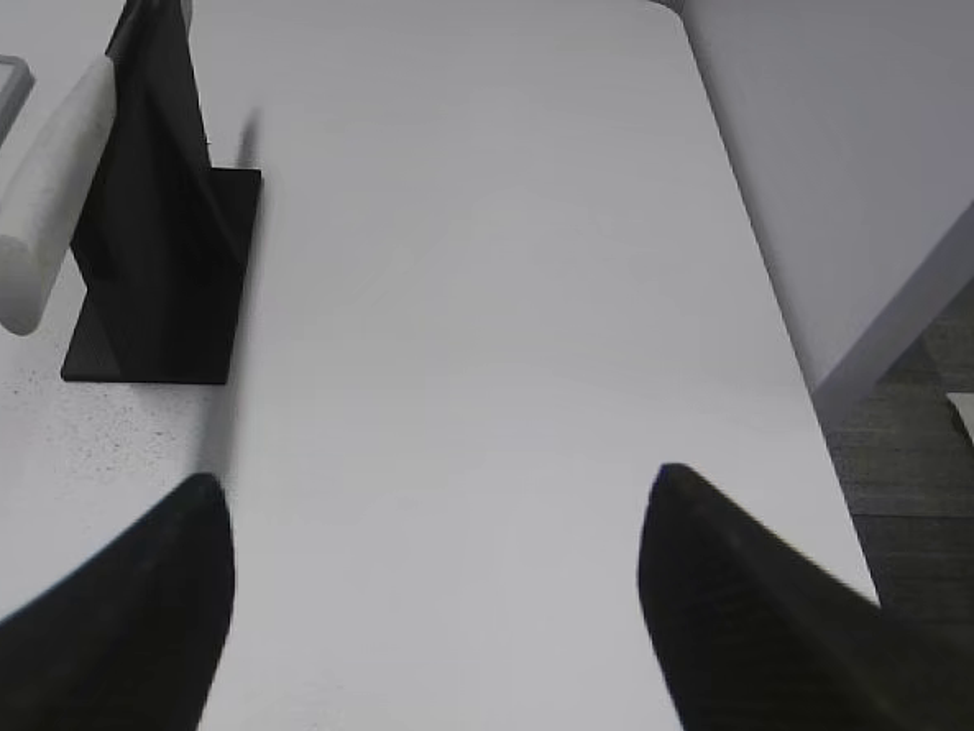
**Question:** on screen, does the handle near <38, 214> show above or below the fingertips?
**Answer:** above

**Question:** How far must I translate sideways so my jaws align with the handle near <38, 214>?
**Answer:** 12.6 cm to the left

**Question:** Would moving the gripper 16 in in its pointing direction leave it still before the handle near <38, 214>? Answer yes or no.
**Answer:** no

